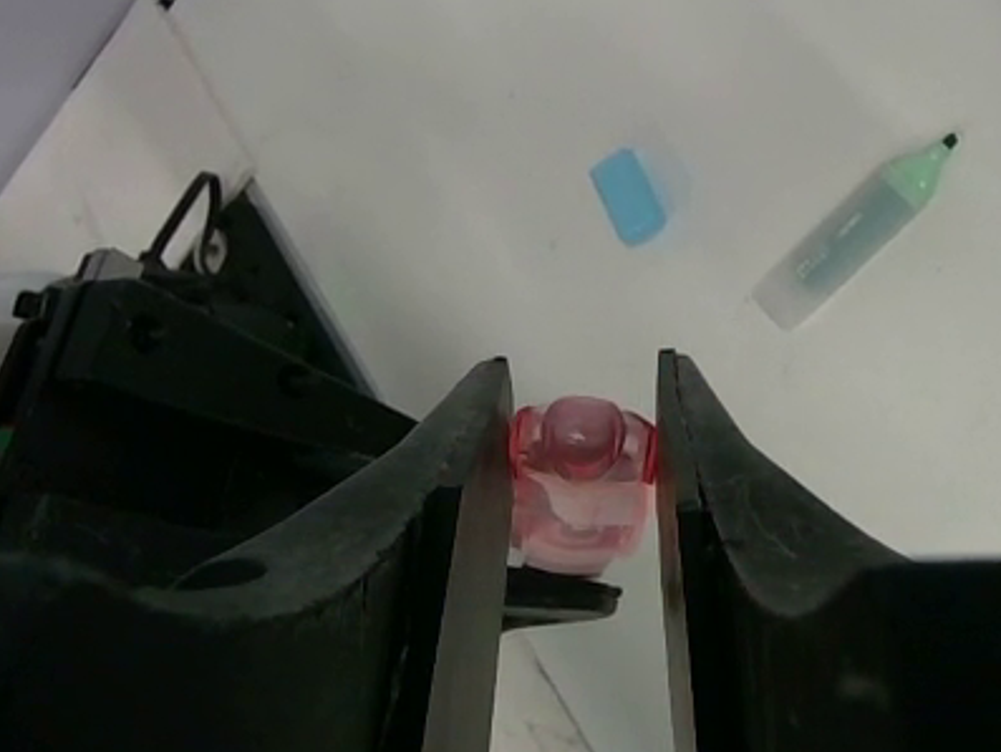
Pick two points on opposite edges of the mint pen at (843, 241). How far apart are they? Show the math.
Real size ~ 10.7 cm
Edges: (768, 315), (956, 132)
Apparent size = sqrt((956 - 768)**2 + (315 - 132)**2) = 262 px
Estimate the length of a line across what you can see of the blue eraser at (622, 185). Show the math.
Real size ~ 4.5 cm
Edges: (607, 155), (649, 239)
Apparent size = sqrt((649 - 607)**2 + (239 - 155)**2) = 94 px
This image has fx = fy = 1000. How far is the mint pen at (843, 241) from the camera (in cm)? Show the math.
Depth = focal length * real size / apparent size = 1000 * 10.7 / 262 = 40.8 cm
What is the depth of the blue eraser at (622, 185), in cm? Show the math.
Depth = focal length * real size / apparent size = 1000 * 4.5 / 94 = 47.9 cm
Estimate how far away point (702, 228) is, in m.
0.451
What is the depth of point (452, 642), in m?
0.090
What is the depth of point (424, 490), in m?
0.094
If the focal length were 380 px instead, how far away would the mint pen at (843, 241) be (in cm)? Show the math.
Depth = focal length * real size / apparent size = 380 * 10.7 / 262 = 15.5 cm
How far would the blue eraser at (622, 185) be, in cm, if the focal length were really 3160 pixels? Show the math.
Depth = focal length * real size / apparent size = 3160 * 4.5 / 94 = 151.3 cm
